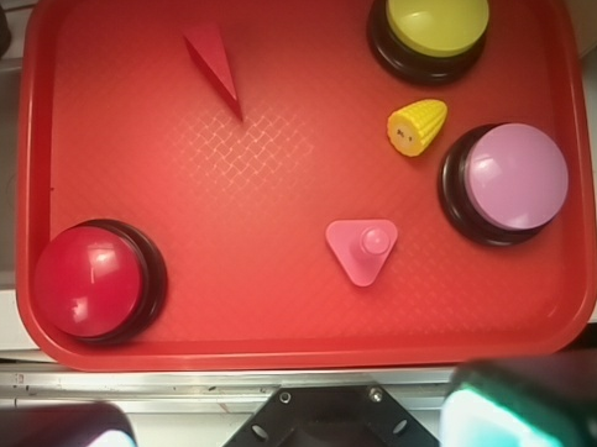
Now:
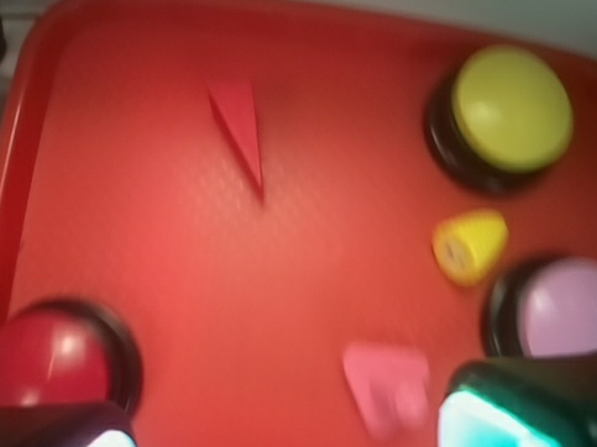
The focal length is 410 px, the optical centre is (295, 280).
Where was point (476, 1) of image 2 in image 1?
out of view
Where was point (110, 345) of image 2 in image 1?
[137, 250]
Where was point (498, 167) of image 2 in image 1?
[433, 59]
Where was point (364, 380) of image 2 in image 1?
[345, 250]
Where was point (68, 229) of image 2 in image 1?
[88, 168]
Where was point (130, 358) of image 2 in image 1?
[154, 260]
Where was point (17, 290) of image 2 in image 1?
[54, 225]
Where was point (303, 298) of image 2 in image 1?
[287, 193]
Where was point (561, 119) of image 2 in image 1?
[477, 8]
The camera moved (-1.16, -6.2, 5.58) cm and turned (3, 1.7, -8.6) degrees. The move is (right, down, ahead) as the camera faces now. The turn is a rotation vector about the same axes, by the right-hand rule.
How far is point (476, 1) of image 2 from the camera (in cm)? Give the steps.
In image 1: out of view, so can't triangulate
Estimated depth ≈ 24.7 cm
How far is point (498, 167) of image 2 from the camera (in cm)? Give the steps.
In image 1: (433, 59)
Lens distortion: too large to triangulate
Estimated depth ≈ 24.2 cm
